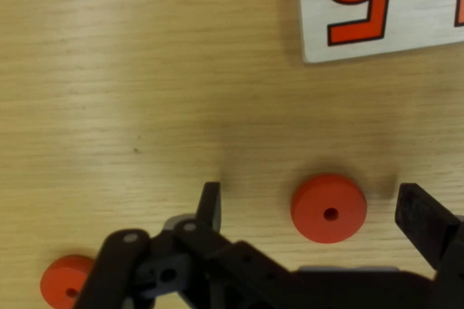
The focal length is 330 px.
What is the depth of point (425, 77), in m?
0.145
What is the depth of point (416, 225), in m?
0.142
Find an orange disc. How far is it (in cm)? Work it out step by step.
Position in the image: (329, 196)
Edges: (290, 208), (366, 208)
Span in the image = 366 − 290 = 76 px
Physical span ≈ 3.7 cm
Distance from the camera = focal length × physical span ÷ span in the image = 330 × 3.7 ÷ 76 = 16.1 cm
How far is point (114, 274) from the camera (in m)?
0.091
